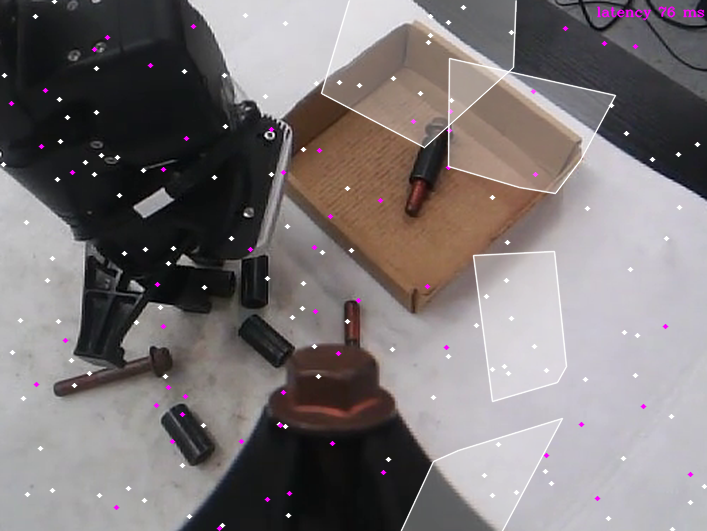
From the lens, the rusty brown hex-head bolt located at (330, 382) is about 10 centimeters away.
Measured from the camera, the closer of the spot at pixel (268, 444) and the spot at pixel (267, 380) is the spot at pixel (268, 444).
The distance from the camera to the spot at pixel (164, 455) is 42 centimeters.
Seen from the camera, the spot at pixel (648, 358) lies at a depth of 44 centimeters.
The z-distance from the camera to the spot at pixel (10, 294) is 47 centimeters.
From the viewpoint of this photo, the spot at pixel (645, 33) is 151 centimeters away.
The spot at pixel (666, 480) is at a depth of 41 centimeters.
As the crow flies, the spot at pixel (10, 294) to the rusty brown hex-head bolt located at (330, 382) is 43 centimeters.
